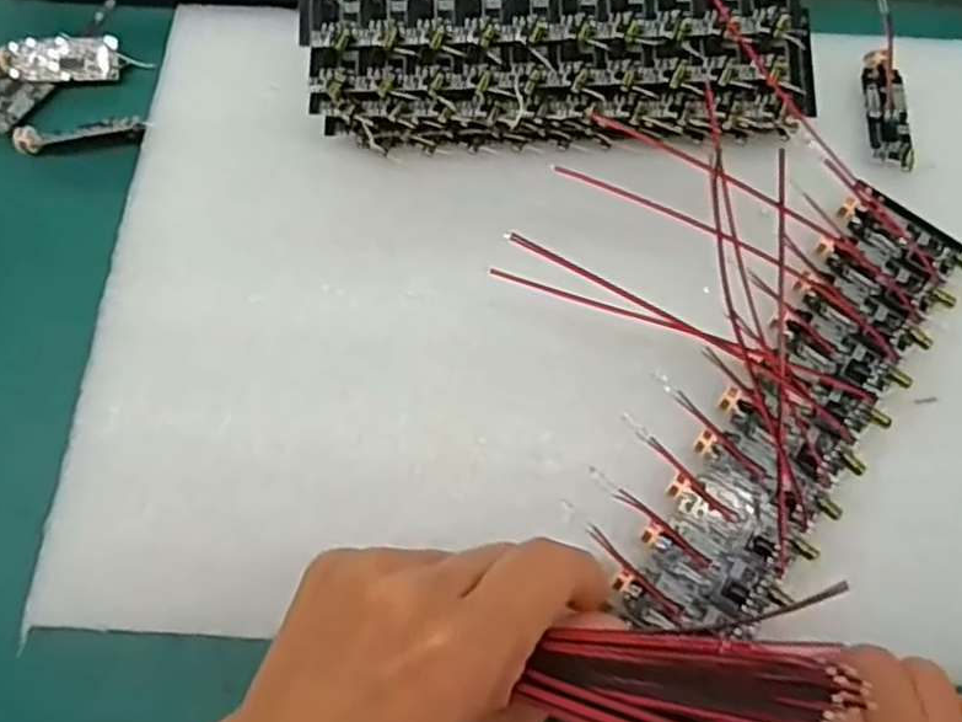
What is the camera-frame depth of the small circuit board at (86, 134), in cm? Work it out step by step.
Edge pixels: (11, 141), (146, 131)
Real span parallel to the image plane ~ 5.0 cm
Span in the image = sqrt((146 - 11)**2 + (141 - 131)**2) = 135 px
Focal length ~ 860 px
Depth = focal length * real span / span in the image = 860 * 5.0 / 135 = 31.9 cm
